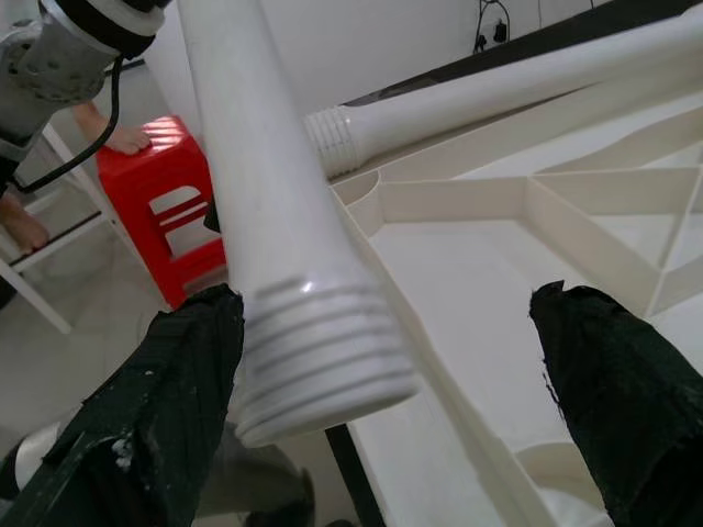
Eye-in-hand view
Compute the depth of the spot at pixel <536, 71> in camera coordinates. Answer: Roughly 31.3 cm.
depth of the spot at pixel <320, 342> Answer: 9.7 cm from the camera.
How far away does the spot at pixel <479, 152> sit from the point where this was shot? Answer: Its depth is about 30.9 cm.
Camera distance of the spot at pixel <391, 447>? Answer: 17.8 cm.
